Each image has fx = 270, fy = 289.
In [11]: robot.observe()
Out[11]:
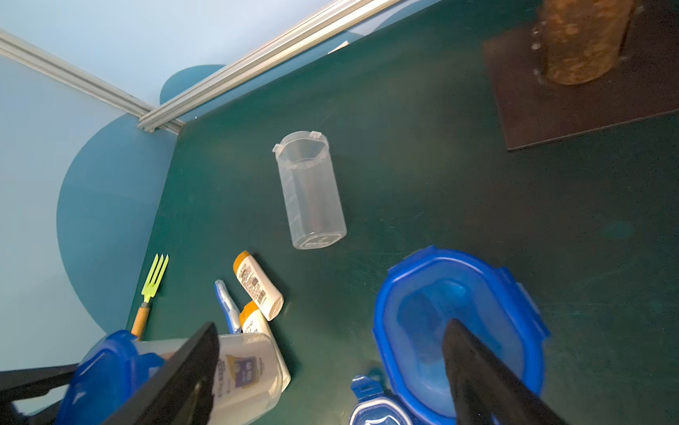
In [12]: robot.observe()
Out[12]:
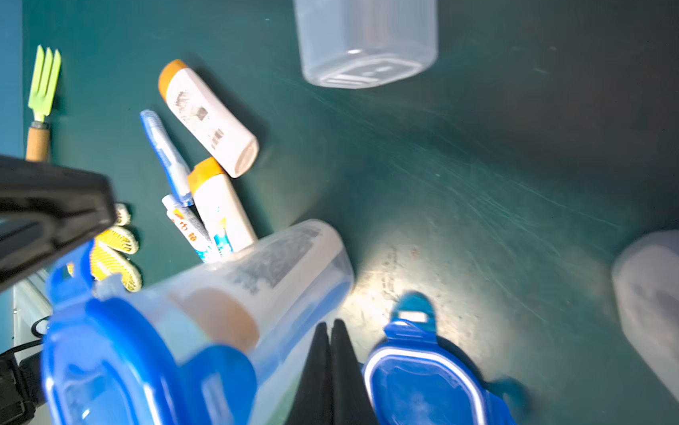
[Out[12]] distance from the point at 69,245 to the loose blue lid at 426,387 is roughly twenty-one centimetres
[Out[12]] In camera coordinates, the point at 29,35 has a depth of thirty-nine centimetres.
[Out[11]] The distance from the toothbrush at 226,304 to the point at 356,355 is twenty-four centimetres.
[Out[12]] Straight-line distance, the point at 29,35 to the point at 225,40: forty-five centimetres.
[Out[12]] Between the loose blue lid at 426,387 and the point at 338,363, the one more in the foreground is the point at 338,363.
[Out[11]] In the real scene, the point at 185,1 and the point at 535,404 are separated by sixty-two centimetres, point to point.
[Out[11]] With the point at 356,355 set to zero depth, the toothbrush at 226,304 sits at twelve centimetres.
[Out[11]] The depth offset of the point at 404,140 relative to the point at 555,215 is ten centimetres.
